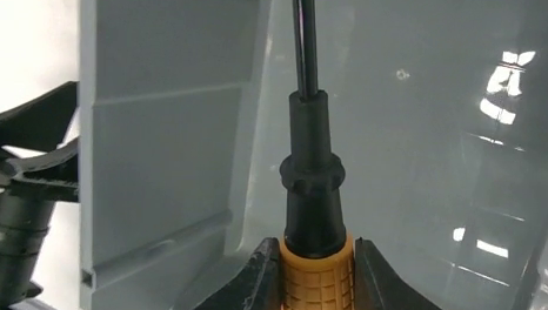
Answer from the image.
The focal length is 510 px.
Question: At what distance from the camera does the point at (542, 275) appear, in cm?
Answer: 18.4

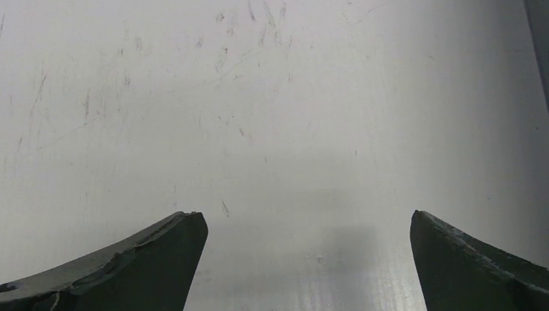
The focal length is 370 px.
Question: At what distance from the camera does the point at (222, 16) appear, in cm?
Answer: 22.9

